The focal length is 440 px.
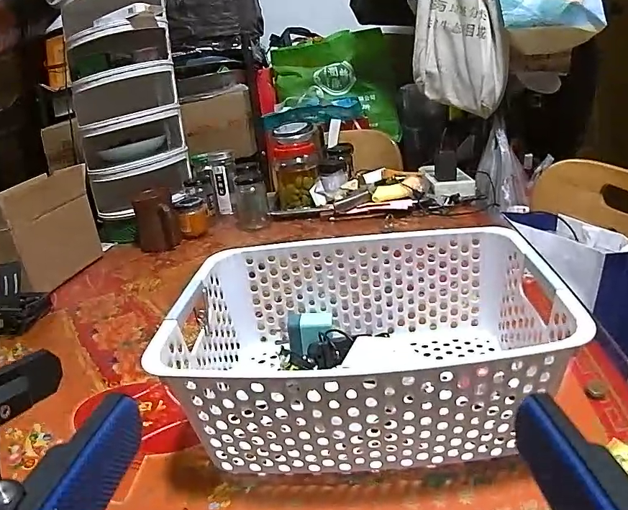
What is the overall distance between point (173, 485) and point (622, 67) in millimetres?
2357

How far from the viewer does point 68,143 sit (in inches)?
51.12

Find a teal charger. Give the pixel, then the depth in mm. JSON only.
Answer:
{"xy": [306, 331], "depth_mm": 450}

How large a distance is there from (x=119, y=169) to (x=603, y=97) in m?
2.183

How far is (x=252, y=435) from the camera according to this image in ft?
0.966

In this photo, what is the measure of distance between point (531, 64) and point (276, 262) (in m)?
0.913

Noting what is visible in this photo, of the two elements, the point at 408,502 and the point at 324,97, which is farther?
the point at 324,97

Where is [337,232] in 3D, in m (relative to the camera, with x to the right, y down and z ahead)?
(0.045, -0.042, 0.840)

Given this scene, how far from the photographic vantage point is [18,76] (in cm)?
117.9

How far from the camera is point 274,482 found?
33.0 cm

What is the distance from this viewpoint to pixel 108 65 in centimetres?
85.4

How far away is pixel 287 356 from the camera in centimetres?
46.2

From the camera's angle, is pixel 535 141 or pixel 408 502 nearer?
pixel 408 502

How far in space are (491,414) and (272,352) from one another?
0.874 ft

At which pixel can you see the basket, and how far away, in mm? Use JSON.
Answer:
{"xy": [370, 419], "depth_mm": 278}

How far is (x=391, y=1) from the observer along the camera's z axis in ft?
3.558

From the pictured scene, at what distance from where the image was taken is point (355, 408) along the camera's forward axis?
0.275 metres

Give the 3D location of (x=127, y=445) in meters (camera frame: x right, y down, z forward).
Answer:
(-0.049, 0.050, 0.101)

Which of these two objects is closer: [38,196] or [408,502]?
[408,502]
